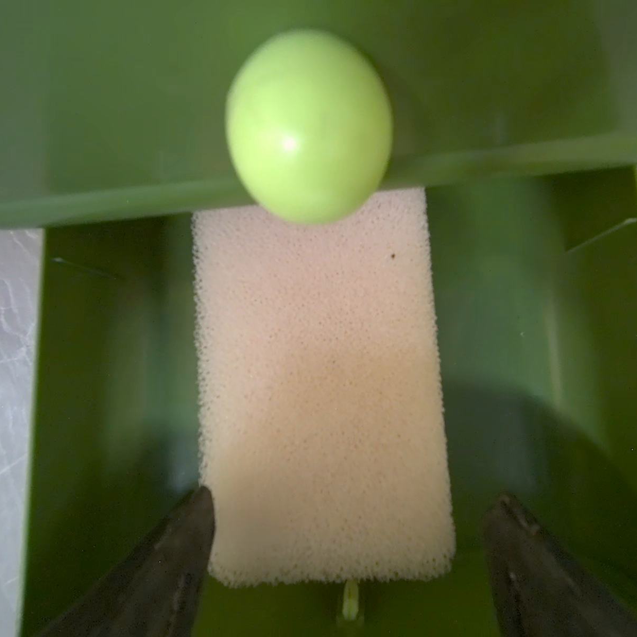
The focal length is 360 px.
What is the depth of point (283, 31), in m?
0.046
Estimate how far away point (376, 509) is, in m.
0.101
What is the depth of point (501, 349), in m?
0.159
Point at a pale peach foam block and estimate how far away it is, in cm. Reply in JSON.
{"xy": [323, 423], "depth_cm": 10.2}
